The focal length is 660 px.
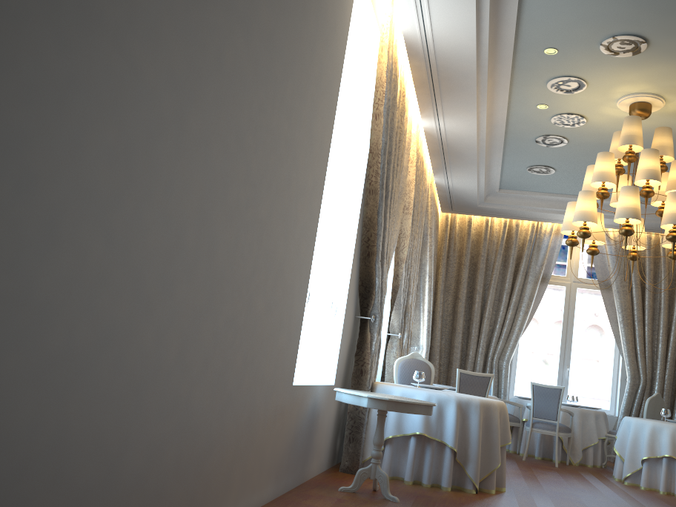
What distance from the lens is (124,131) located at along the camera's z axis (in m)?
2.25

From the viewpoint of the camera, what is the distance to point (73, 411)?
214 centimetres

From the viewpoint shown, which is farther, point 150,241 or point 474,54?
point 474,54

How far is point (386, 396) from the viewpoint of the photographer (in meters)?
5.09

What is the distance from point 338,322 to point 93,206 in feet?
13.3

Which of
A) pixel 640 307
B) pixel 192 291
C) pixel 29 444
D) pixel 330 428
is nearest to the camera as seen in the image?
pixel 29 444

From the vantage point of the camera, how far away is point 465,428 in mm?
6016

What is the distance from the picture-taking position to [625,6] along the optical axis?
5610 millimetres

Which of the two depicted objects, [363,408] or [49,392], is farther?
[363,408]

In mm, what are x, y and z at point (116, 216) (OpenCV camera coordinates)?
(-755, -128, 2257)

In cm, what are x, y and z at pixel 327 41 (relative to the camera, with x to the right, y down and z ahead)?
(-7, -146, 452)

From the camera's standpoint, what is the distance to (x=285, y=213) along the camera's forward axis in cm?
403

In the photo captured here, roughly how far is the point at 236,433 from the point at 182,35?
2122 millimetres

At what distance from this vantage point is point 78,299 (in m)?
2.10

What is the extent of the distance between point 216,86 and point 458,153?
21.8 feet

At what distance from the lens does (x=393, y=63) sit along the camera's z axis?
21.4 feet

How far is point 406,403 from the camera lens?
16.3 ft

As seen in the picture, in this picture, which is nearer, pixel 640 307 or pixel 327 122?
pixel 327 122

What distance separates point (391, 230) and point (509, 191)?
510cm

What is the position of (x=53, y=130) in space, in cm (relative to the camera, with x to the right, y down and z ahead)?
(-81, -35, 190)

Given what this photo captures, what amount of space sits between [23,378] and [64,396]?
222 mm

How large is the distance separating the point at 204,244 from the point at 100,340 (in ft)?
2.68

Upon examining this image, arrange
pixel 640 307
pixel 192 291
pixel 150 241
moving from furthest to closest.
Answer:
pixel 640 307, pixel 192 291, pixel 150 241
